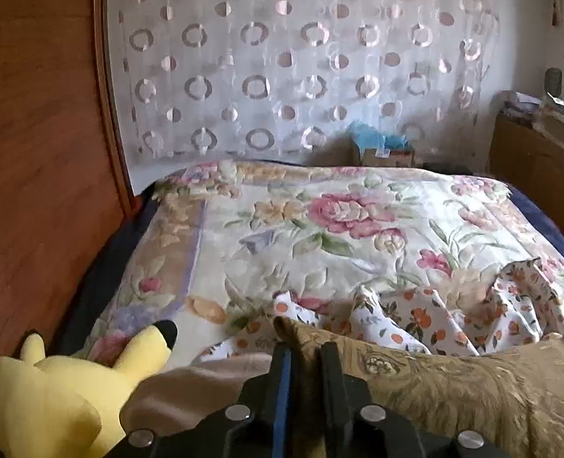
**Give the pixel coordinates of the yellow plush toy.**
<53, 408>

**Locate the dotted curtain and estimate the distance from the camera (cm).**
<305, 54>, 156 centimetres

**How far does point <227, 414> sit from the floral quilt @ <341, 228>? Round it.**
about 78 centimetres

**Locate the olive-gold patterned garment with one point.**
<546, 403>

